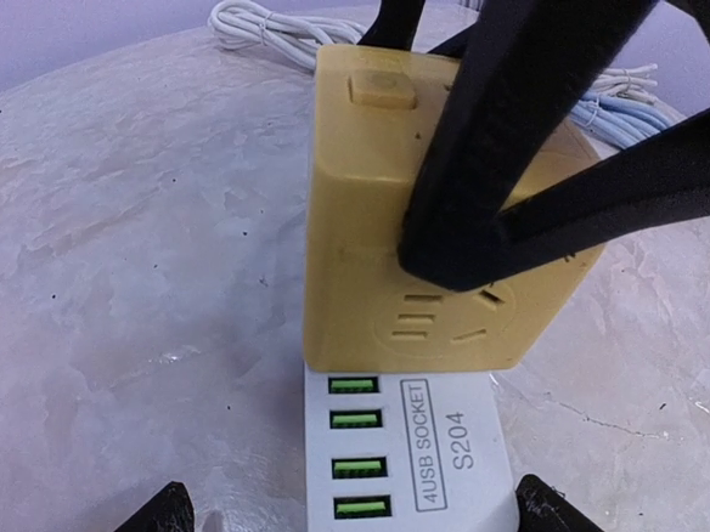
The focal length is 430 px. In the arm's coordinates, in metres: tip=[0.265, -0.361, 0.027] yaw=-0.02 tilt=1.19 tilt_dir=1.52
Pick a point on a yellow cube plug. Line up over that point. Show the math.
Yellow cube plug: pixel (355, 243)
Going straight down, the gripper lands at: (351, 504)
Gap right in the picture ≈ -0.003 m
Gap up in the picture ≈ 0.028 m
Picture right, in the arm's axes = (cos(yaw), sin(yaw)) = (cos(-0.02), sin(-0.02)) = (1.000, -0.020)
Picture up, in the arm's axes = (-sin(yaw), cos(yaw)) = (0.020, 1.000)
Move = gap right × picture right + gap up × picture up = -0.003 × (1.000, -0.020) + 0.028 × (0.020, 1.000) = (-0.002, 0.028) m
Goal = tip + move = (0.265, -0.361) + (-0.002, 0.028) = (0.263, -0.333) m
Distance to move = √((-0.002)² + 0.028²) = 0.028 m
Lined up already (within 0.02 m)? 0.028 ≥ 0.02, so no
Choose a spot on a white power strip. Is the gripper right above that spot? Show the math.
White power strip: pixel (410, 491)
Going straight down, the gripper lands at: (351, 504)
Gap right in the picture ≈ 0.013 m
Gap up in the picture ≈ 0.000 m
Picture right, in the arm's axes = (cos(yaw), sin(yaw)) = (cos(-0.02), sin(-0.02)) = (1.000, -0.020)
Picture up, in the arm's axes = (-sin(yaw), cos(yaw)) = (0.020, 1.000)
Move = gap right × picture right + gap up × picture up = 0.013 × (1.000, -0.020) + 0.000 × (0.020, 1.000) = (0.013, 0.000) m
Goal = tip + move = (0.265, -0.361) + (0.013, 0.000) = (0.278, -0.361) m
Distance to move = √(0.013² + 0.000²) = 0.013 m
Lined up (within 0.02 m)? 0.013 < 0.02, so yes
